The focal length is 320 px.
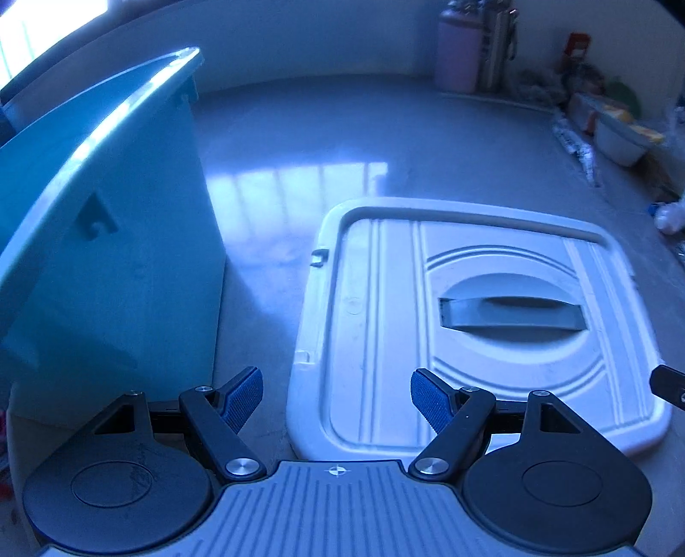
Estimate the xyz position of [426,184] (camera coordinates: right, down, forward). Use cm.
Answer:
(8.8, -11.6, 30.9)

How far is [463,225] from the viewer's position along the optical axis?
0.839 ft

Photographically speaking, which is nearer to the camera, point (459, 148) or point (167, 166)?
point (167, 166)

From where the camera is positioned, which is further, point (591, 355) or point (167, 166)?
point (591, 355)

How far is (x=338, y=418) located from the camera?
0.175 metres

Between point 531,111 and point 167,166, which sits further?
point 531,111

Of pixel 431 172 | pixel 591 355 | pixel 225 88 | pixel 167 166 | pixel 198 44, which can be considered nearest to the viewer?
pixel 167 166

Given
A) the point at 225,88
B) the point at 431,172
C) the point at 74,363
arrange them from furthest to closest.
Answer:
the point at 225,88 > the point at 431,172 > the point at 74,363

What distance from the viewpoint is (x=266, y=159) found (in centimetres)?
34.9

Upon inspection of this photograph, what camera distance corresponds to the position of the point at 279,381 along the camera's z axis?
0.202m

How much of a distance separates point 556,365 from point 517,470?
170 mm

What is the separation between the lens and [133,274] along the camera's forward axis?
0.373 feet

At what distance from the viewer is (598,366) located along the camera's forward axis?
0.581 ft

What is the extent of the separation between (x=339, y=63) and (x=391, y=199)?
45.5cm

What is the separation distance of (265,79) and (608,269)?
65.8 cm

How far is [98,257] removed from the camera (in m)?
0.089

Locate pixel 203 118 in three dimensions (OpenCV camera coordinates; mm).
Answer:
(-231, -303, 450)

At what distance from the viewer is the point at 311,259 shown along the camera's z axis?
23.8cm

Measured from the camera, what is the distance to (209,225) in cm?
21.8

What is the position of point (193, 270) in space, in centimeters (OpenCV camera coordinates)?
(-9.1, -1.7, 18.6)

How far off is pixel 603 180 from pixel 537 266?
0.931ft

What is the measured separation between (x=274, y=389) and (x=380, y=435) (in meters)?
0.074

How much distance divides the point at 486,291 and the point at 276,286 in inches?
6.20
